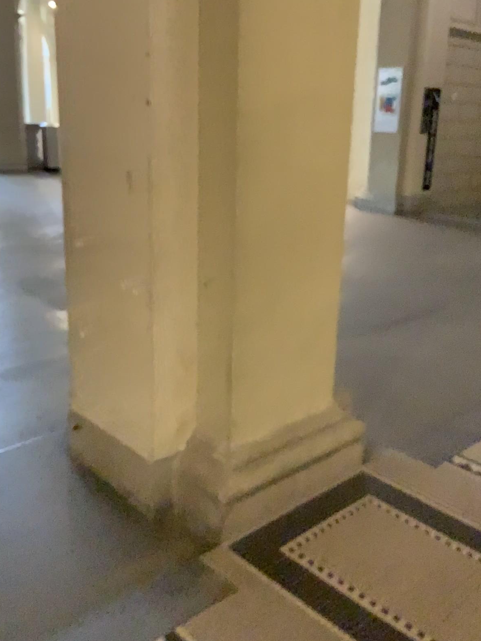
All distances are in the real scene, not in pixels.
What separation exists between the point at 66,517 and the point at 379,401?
166cm

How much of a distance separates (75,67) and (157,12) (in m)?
0.45

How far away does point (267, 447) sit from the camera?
2335 mm

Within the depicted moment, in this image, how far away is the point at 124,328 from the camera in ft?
7.37

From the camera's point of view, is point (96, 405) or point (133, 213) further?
point (96, 405)

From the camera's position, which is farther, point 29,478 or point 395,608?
point 29,478

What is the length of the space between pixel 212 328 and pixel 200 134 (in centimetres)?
62

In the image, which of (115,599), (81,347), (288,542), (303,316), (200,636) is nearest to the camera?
(200,636)

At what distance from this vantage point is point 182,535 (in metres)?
2.24

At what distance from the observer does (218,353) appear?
7.12 feet

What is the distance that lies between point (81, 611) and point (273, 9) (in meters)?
1.83

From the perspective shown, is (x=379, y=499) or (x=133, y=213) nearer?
(x=133, y=213)

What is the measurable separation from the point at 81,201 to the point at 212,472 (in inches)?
40.6

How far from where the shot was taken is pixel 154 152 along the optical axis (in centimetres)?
196

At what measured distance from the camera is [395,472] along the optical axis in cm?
263

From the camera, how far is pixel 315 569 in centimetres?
207

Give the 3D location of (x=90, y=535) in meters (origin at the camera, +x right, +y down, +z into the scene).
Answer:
(-0.50, 0.72, 2.24)

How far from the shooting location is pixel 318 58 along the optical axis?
82.2 inches

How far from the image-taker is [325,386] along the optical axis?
254cm

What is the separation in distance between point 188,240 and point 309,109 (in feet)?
1.92

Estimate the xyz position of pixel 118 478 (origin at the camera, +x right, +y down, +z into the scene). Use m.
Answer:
(-0.45, 0.58, 2.46)

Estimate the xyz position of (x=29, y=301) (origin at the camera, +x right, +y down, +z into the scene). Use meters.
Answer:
(-1.47, -0.13, 4.66)

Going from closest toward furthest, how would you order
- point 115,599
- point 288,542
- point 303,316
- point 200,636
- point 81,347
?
1. point 200,636
2. point 115,599
3. point 288,542
4. point 303,316
5. point 81,347
